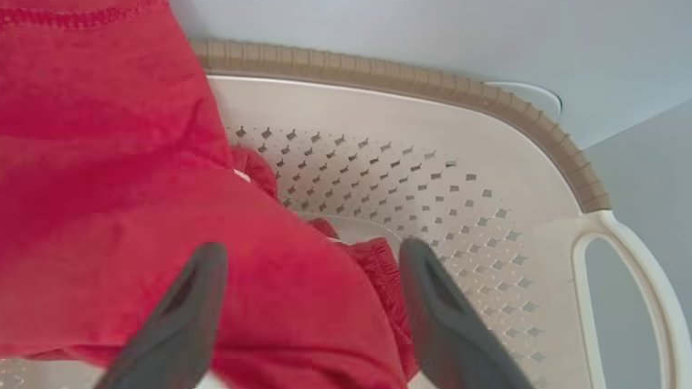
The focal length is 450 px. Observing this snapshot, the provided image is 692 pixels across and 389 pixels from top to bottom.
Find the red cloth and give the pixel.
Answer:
(2, 181)

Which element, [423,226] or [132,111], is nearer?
[132,111]

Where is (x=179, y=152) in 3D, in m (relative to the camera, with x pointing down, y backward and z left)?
(-0.017, -0.175, 0.067)

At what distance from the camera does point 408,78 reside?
165 millimetres

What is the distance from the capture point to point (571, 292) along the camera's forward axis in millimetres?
197

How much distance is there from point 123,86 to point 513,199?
0.170 m

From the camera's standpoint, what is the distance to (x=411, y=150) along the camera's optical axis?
0.678ft

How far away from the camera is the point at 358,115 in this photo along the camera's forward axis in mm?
187

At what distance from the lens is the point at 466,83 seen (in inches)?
6.85

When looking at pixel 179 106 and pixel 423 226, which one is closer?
pixel 179 106

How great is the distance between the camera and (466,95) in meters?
0.178

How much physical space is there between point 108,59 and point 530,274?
0.644 feet

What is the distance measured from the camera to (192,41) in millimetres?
136

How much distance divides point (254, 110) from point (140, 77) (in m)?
0.046

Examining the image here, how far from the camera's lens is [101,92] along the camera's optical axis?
0.146 m

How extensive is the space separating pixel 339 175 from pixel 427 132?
5.2cm

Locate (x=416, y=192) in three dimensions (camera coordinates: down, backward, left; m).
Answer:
(-0.001, -0.229, -0.036)
